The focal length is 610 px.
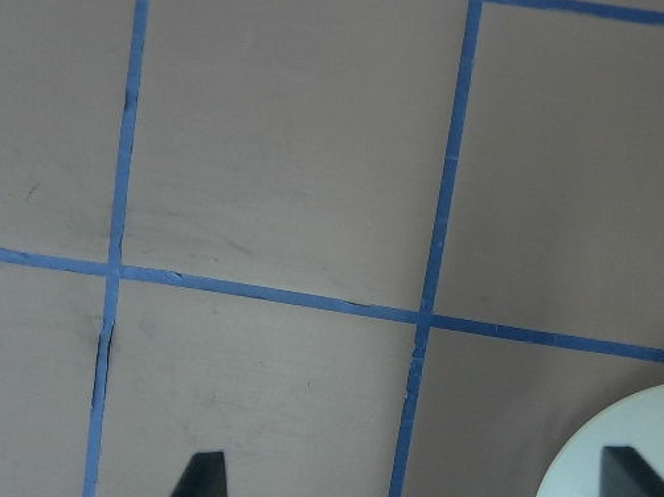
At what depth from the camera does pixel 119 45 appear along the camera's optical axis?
0.45 m

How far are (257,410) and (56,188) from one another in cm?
22.7

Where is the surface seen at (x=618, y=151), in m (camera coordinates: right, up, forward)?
(0.203, 0.069, 0.424)

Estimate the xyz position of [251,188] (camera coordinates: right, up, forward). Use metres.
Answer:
(-0.059, 0.045, 0.456)

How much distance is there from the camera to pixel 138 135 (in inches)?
18.12

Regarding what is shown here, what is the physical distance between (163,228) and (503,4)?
295 mm

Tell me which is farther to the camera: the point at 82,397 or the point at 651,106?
the point at 82,397

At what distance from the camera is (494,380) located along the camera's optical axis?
0.45 m

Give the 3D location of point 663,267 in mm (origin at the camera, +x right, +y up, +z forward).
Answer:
(239, -14, 429)

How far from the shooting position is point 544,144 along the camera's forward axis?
0.43 meters

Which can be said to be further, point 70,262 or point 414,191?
point 70,262

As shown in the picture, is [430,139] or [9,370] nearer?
[430,139]

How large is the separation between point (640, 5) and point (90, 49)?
0.39 metres

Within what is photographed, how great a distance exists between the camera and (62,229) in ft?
1.56

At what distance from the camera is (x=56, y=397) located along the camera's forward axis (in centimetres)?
49.1

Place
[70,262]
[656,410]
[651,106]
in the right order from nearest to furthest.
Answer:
[656,410] < [651,106] < [70,262]

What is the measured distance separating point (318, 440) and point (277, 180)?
0.659 feet

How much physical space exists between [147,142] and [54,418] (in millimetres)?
230

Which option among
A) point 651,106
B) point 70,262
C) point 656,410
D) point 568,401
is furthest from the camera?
point 70,262

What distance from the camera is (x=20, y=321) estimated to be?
1.597ft

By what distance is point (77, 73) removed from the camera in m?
0.46

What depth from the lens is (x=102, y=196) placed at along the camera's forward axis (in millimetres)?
469

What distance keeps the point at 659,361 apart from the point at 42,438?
475 mm
